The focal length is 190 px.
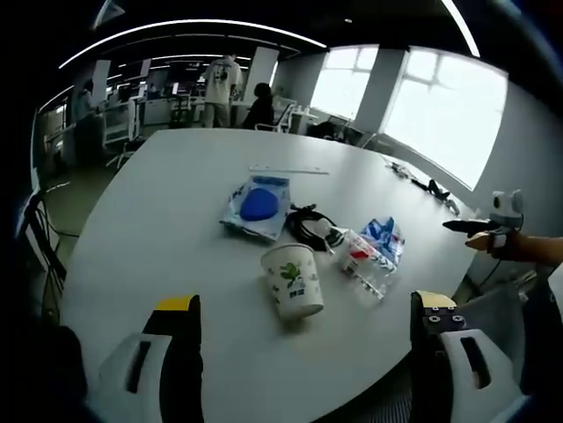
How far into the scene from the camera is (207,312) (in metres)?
0.188

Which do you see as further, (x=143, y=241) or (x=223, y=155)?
(x=223, y=155)

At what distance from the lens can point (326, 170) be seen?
701 millimetres

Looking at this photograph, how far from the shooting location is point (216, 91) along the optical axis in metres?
1.946

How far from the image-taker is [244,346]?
169 millimetres

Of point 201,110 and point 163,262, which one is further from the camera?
point 201,110

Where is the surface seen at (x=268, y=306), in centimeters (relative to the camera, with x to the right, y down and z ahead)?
(-4.1, 11.6, 22.3)

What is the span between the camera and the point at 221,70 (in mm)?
1774

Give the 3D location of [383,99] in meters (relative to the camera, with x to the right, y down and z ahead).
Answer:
(1.360, -1.912, 2.362)

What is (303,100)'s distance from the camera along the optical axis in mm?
4216

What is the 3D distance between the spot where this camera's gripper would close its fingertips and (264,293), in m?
0.132

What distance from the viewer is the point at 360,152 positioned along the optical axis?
1.227 metres

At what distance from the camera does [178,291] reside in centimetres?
19.5

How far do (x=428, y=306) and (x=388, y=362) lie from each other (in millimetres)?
197

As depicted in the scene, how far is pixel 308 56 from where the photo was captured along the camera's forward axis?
378.1cm

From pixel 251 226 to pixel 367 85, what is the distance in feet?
11.625

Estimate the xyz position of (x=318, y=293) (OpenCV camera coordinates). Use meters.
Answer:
(0.022, 0.088, 0.204)

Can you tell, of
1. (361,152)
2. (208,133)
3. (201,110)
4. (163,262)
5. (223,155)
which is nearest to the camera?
(163,262)

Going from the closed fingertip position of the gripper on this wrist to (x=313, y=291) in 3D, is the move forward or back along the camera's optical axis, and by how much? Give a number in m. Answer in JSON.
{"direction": "forward", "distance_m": 0.073}

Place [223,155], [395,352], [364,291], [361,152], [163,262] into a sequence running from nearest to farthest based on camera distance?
[395,352] → [163,262] → [364,291] → [223,155] → [361,152]

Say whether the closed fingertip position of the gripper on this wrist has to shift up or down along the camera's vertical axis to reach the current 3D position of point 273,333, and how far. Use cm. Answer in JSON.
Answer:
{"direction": "down", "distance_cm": 9.0}

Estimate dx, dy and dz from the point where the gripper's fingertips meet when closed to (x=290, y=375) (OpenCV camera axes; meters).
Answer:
(-0.008, 0.126, 0.028)

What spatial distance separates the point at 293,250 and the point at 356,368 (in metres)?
0.178

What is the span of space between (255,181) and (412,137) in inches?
104.46

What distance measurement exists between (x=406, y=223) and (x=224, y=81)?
106.25 inches

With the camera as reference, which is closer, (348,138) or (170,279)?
(170,279)

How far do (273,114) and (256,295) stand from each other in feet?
8.650
